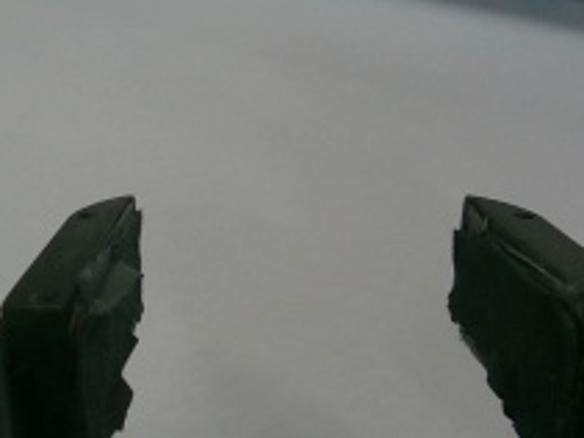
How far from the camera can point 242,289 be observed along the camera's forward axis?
7.90 inches

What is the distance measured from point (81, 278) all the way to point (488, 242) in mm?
57

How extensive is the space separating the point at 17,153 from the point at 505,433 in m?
0.195

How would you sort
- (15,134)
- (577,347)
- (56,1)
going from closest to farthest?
(577,347), (15,134), (56,1)

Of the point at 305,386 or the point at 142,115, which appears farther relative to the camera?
the point at 142,115

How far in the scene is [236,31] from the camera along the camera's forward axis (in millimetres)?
255

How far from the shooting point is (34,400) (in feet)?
0.228

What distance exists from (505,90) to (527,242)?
0.567 feet

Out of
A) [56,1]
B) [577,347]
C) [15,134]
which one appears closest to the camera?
[577,347]

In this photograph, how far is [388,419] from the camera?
0.182 metres

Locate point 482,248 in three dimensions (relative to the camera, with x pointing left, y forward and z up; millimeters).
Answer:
(-28, 92, -4)

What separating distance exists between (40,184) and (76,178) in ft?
0.045

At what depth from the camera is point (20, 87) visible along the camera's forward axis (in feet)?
0.789

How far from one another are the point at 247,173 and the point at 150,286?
5.5cm

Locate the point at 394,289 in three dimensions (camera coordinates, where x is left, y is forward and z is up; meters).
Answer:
(-0.033, 0.202, -0.023)

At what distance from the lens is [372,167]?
22.4cm

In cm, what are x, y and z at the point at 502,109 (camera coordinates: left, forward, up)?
(-8.0, 23.7, 4.2)

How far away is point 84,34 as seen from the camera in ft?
0.834

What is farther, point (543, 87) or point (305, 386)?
point (543, 87)

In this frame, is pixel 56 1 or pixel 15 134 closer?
pixel 15 134

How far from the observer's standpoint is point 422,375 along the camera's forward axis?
0.619ft

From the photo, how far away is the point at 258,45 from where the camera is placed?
0.824ft
